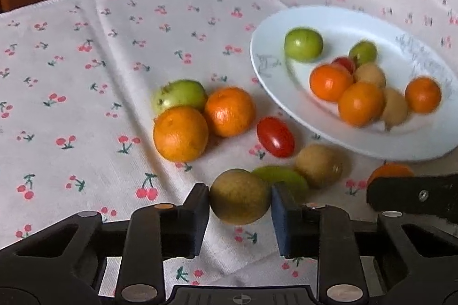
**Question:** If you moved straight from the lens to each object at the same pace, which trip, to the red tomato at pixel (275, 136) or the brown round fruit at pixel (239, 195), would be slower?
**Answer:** the red tomato

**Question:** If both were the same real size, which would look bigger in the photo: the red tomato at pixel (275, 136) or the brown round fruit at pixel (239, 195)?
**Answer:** the brown round fruit

